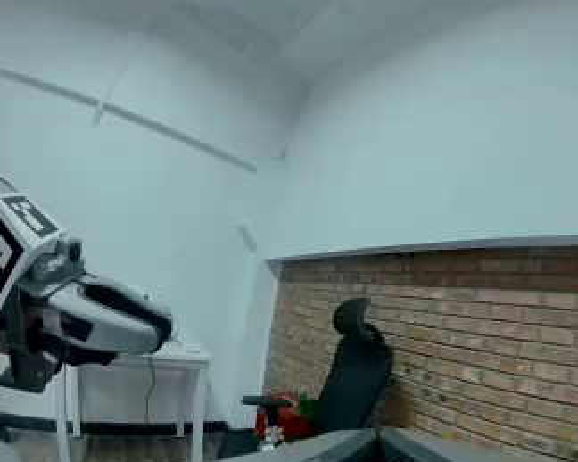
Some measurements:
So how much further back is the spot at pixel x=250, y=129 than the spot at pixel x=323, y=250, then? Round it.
0.9m
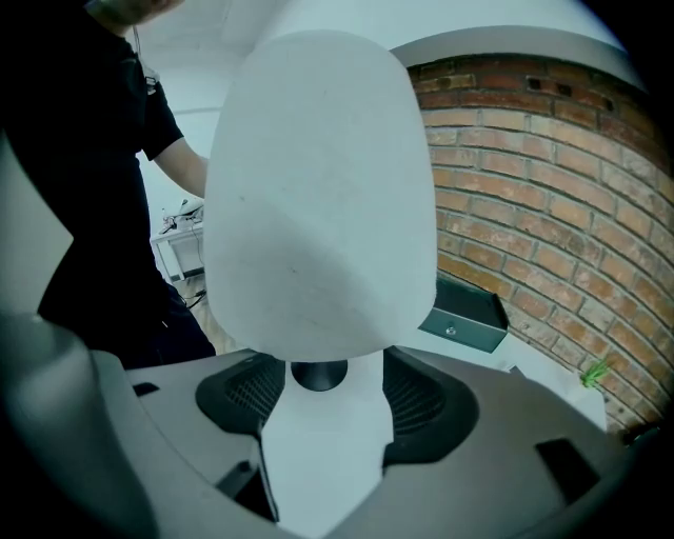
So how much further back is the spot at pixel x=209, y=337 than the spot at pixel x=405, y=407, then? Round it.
1.0m
